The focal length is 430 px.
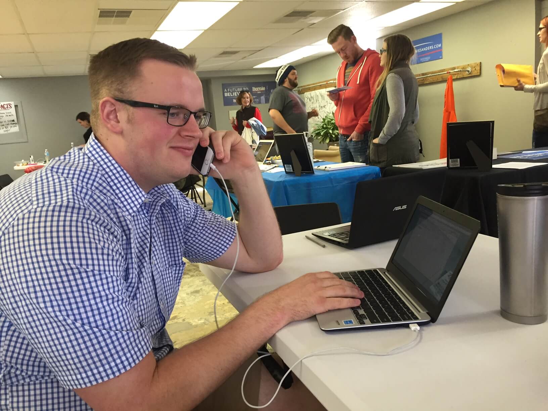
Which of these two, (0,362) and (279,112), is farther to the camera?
(279,112)

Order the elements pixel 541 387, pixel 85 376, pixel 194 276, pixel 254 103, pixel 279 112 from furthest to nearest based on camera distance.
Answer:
pixel 254 103 > pixel 279 112 > pixel 194 276 > pixel 85 376 > pixel 541 387

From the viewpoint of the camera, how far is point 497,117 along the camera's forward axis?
6.14m

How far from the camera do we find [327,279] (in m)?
1.00

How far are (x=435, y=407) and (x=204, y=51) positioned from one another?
27.4 feet

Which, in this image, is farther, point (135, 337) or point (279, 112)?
point (279, 112)

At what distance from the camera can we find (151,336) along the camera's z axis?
3.44 feet

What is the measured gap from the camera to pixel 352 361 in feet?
2.40

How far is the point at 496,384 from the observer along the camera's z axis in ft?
2.08

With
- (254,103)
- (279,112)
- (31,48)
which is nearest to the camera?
(279,112)

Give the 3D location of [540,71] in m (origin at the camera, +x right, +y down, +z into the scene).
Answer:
(2.71, -1.37, 4.40)

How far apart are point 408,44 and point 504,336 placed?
120 inches

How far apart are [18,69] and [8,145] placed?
227cm

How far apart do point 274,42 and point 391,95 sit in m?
5.13

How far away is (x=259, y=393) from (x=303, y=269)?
366 millimetres

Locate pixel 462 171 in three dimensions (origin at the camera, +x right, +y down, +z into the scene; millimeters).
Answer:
(1073, -194, 2463)

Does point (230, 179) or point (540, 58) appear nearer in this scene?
point (230, 179)

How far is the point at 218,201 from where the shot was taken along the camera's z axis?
414 cm

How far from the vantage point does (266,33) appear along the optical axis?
23.1ft

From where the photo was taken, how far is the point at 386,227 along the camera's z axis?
1.37 meters

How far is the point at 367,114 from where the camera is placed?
3.79 meters

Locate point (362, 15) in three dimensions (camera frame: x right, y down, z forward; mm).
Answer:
(1303, -2786, 6340)

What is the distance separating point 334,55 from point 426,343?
960 centimetres
